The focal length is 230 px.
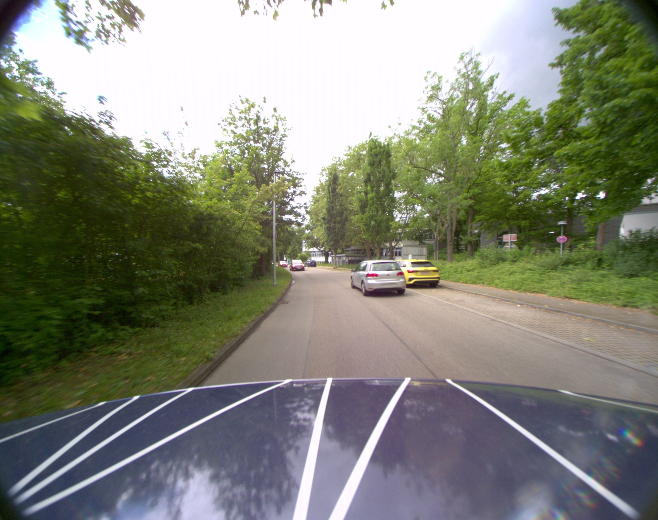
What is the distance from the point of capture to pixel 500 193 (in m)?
23.4

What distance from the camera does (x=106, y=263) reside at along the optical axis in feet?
16.1

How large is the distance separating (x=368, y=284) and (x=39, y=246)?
7.77m

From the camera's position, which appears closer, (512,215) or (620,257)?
(620,257)

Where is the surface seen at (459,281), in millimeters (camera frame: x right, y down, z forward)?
(7239, 1070, 12933)

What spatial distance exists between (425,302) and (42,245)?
916 centimetres

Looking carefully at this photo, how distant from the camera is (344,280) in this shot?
17.2 m

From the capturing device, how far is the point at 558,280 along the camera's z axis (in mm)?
8352

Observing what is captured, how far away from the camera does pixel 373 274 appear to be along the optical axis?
857cm

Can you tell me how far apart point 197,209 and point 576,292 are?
11627 millimetres

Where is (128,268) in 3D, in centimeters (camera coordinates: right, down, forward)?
(-424, 13, 485)

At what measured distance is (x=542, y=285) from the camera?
878 centimetres

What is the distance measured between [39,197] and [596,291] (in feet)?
41.9

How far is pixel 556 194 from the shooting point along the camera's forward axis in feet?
24.3

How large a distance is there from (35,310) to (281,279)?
46.7 feet

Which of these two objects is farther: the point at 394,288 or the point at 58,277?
the point at 394,288

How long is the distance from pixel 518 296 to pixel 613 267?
280 cm

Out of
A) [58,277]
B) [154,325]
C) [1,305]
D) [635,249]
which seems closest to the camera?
[1,305]

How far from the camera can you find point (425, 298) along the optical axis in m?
8.87

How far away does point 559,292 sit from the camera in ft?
26.0

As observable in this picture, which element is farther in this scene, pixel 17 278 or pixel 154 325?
pixel 154 325

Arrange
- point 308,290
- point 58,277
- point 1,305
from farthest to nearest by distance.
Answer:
point 308,290
point 58,277
point 1,305

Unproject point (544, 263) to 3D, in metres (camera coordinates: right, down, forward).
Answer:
(9.80, 0.05, 10.56)
